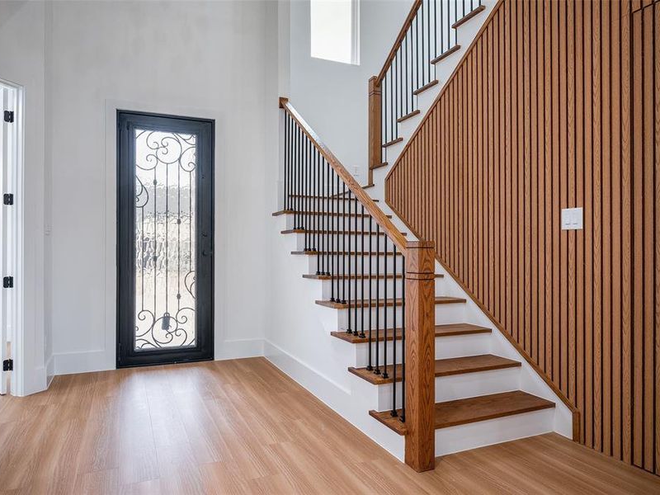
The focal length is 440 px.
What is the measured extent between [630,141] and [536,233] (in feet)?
2.45

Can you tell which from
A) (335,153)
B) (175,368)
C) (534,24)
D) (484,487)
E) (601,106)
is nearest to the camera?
(484,487)

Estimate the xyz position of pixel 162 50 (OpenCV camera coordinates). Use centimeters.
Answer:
(-157, -185, 419)

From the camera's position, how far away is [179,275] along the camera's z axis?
421 centimetres

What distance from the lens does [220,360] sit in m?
4.32

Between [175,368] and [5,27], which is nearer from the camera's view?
[5,27]

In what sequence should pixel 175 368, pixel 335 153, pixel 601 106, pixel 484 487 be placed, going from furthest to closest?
pixel 335 153 → pixel 175 368 → pixel 601 106 → pixel 484 487

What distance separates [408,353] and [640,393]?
1167 millimetres

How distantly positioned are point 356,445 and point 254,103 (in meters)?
3.44

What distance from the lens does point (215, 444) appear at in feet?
8.18

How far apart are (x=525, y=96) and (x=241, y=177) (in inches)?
106

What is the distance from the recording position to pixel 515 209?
2961mm

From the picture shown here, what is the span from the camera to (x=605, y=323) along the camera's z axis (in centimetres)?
238

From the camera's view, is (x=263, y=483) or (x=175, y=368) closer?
(x=263, y=483)

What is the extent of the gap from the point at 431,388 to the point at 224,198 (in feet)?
9.53

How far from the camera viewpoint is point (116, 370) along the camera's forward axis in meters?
3.95

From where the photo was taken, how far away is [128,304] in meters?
4.03

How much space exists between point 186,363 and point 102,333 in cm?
78

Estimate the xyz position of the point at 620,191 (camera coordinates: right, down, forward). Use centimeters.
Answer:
(152, -29, 231)

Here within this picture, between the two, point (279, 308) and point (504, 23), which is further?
point (279, 308)

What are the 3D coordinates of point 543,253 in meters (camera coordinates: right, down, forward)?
(1.33, 0.04, 2.76)

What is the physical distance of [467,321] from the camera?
11.1ft

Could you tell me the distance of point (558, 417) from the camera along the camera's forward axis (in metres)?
2.63
